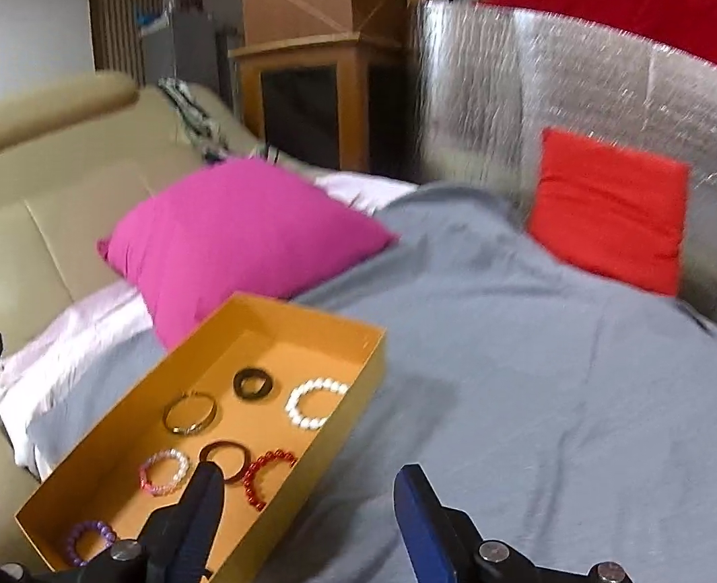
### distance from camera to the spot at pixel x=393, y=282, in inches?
25.9

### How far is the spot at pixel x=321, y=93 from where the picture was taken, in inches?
41.6

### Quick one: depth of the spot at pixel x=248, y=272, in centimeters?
52.9

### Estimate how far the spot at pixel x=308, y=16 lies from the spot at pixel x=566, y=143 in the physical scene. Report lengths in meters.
0.743

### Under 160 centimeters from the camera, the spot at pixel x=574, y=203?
Yes.

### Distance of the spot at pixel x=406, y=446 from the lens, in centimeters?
37.6

